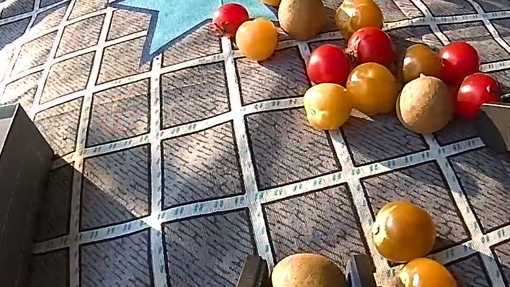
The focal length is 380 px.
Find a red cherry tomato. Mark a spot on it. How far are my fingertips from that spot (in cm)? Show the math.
Where the fingertips would meet: at (306, 267), depth ~ 13.1 cm
Red cherry tomato: at (329, 64), depth ~ 16.5 cm
Ahead = object depth - fingertip depth = 16.5 - 13.1 = 3.4 cm
Right of the fingertips ~ 1.0 cm
Down from the fingertips ~ -8.0 cm
Distance = sqrt(ahead**2 + right**2 + down**2) = sqrt(3.4**2 + 1.0**2 + (-8.0)**2) = 8.7 cm
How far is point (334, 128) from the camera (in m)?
0.158
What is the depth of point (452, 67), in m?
0.164
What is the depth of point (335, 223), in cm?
14.0
